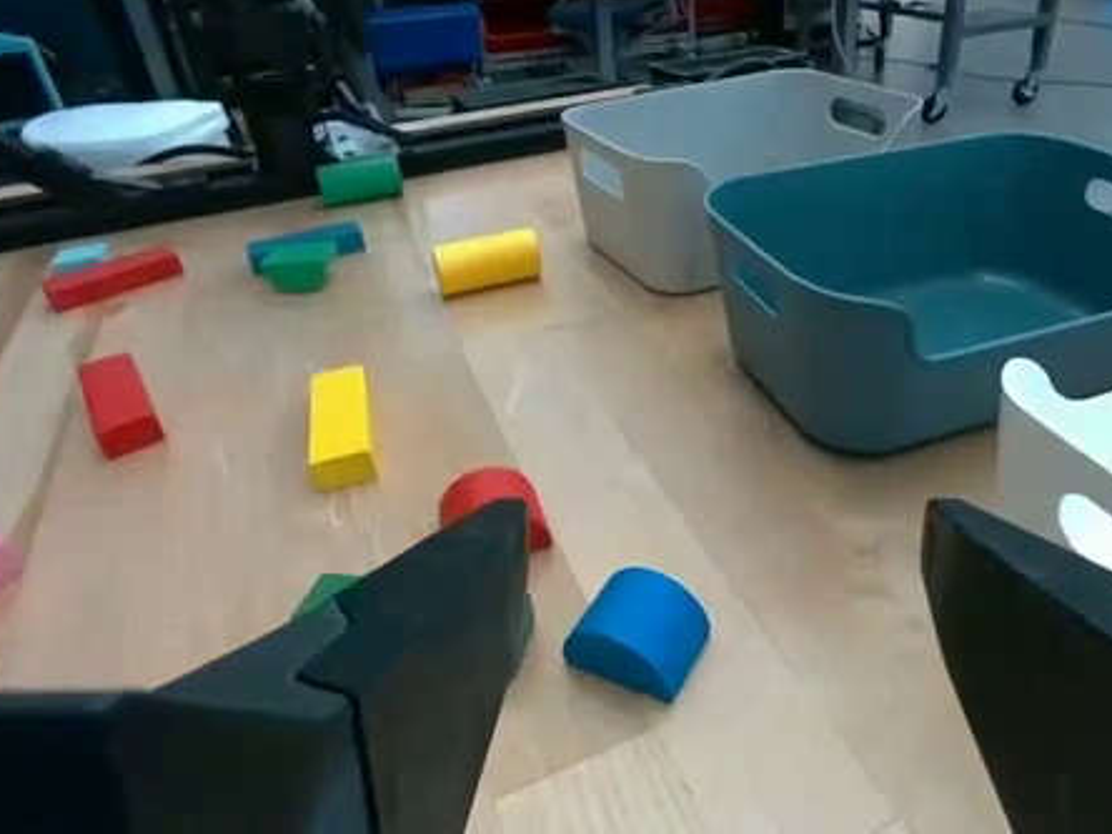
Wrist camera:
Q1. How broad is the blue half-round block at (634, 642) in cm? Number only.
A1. 3.5

